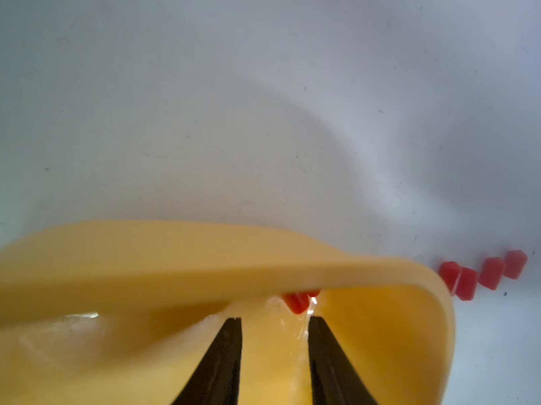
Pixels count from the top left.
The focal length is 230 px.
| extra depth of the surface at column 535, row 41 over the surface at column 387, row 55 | 3.4 cm |
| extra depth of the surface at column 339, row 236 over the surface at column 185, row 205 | 2.8 cm |
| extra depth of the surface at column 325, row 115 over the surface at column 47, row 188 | 2.7 cm |
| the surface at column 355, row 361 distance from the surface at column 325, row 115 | 11.7 cm |
